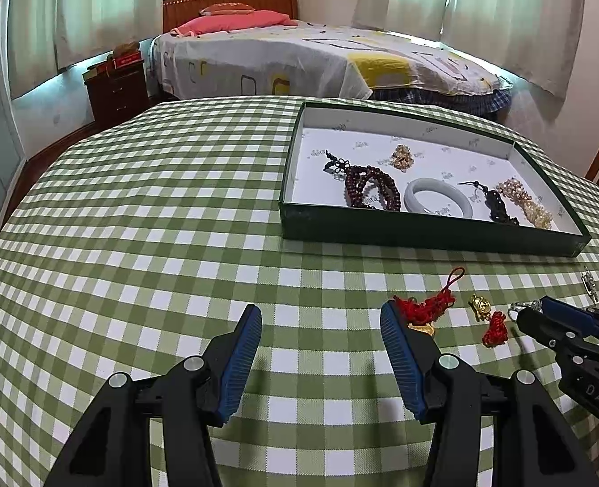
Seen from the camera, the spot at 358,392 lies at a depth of 131 millimetres.
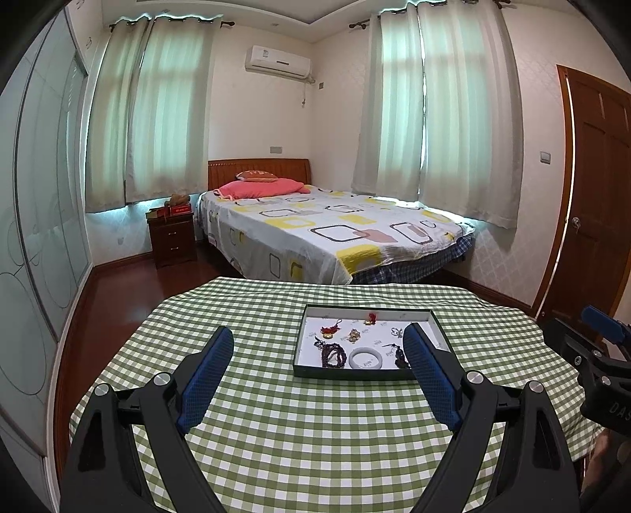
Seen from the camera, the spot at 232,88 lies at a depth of 2131 millimetres.
